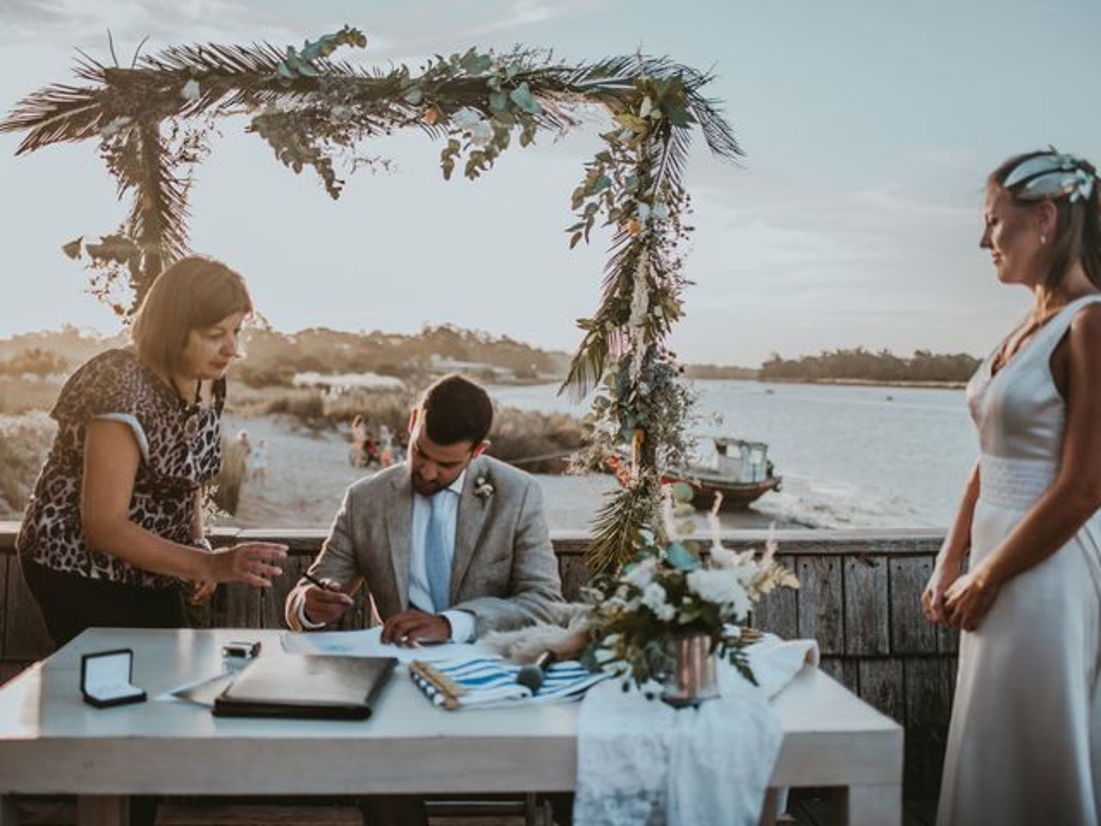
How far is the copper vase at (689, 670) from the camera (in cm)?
173.7
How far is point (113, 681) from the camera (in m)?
1.80
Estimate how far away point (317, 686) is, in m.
1.78
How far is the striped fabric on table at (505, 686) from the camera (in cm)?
187.0
